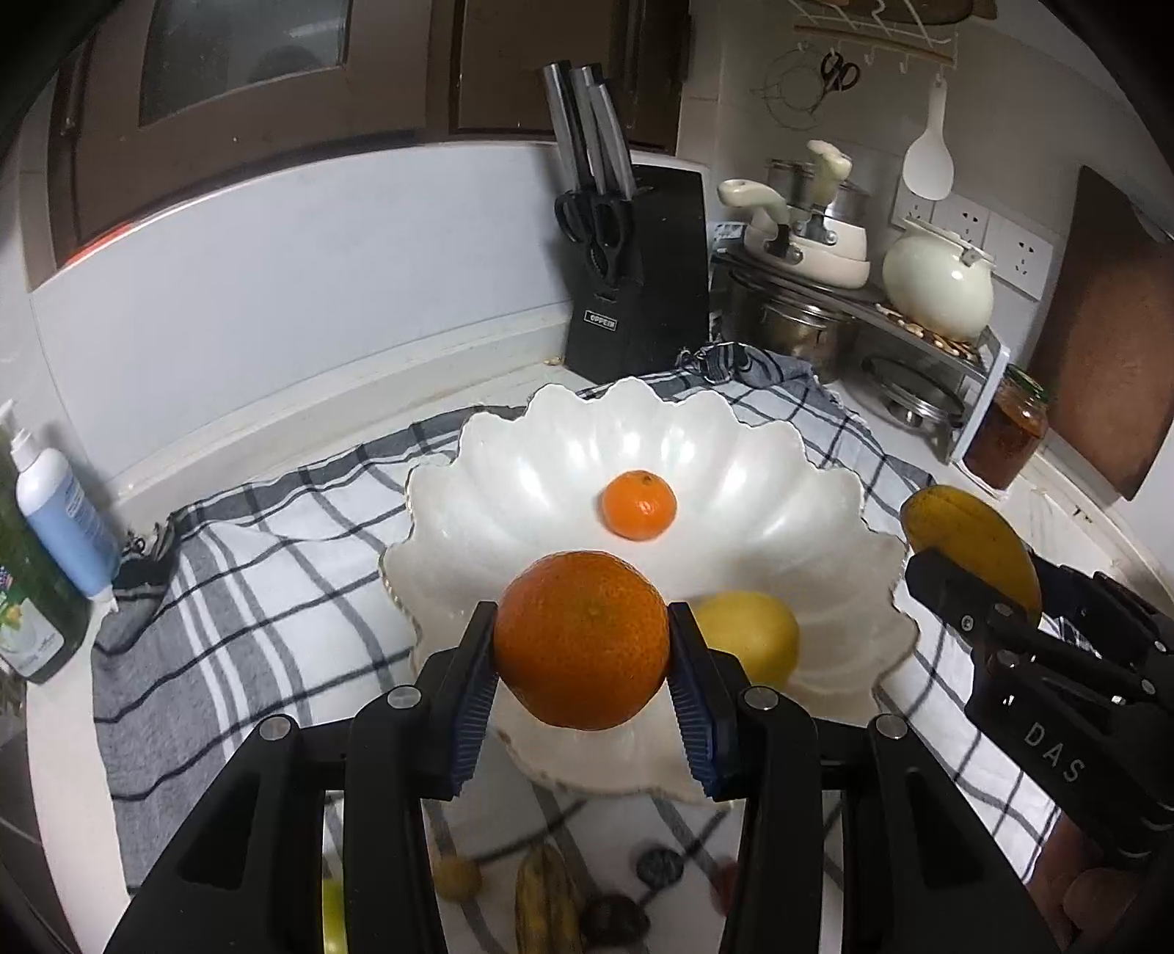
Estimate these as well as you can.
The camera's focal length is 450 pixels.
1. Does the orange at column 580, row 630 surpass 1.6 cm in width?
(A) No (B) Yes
(B)
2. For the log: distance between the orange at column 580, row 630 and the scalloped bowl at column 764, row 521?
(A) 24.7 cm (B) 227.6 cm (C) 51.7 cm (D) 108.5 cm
(A)
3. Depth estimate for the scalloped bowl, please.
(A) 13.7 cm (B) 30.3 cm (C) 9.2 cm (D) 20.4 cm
(B)
